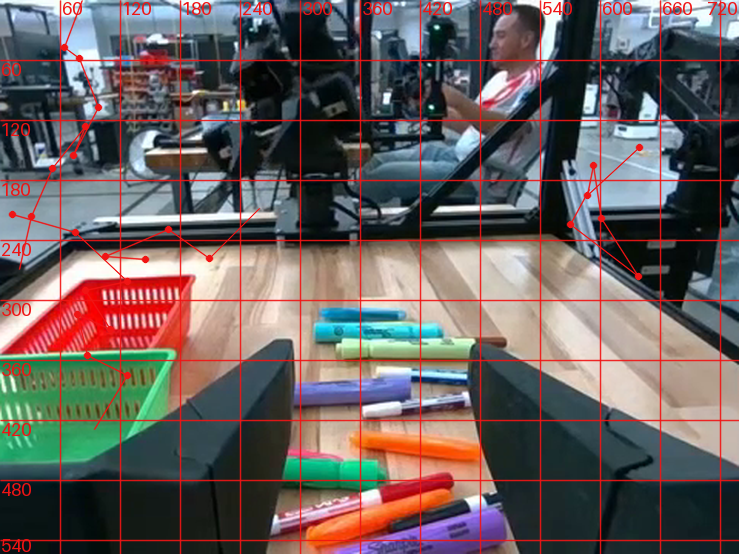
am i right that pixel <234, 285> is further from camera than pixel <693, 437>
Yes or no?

Yes

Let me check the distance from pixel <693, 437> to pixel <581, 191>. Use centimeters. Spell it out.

Forty-five centimetres

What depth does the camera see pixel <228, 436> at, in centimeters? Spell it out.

Six centimetres

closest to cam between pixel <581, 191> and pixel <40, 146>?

Pixel <581, 191>

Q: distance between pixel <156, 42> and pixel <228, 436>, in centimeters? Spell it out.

Four hundred ninety-one centimetres

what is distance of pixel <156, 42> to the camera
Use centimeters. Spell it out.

Four hundred sixteen centimetres

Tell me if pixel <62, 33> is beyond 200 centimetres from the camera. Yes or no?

Yes

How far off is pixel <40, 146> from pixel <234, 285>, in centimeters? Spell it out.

Four hundred ninety-five centimetres

